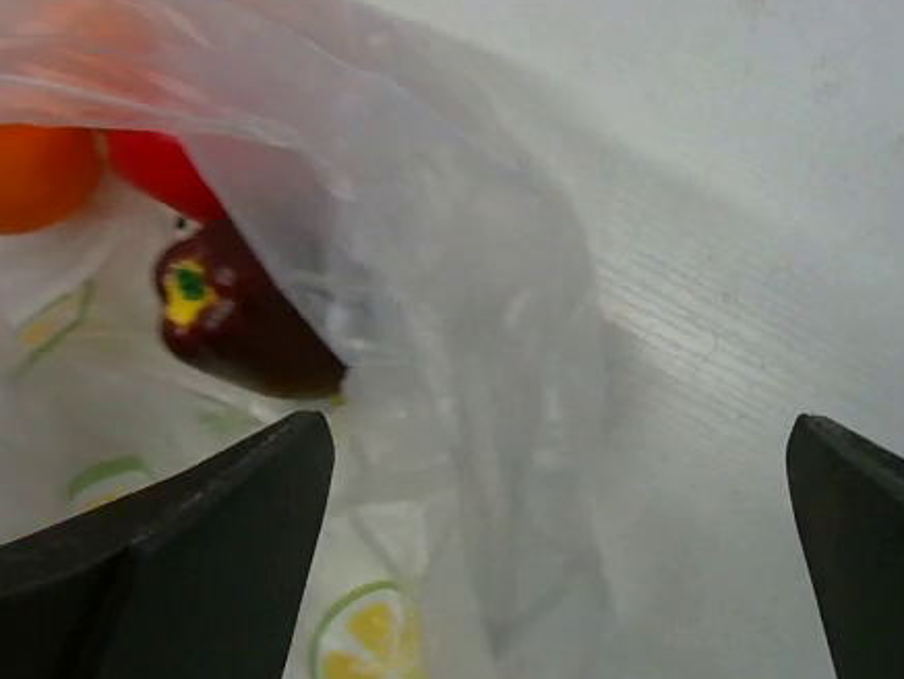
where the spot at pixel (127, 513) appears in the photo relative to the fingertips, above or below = below
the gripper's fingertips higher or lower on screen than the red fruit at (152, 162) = lower
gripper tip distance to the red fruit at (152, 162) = 223 mm
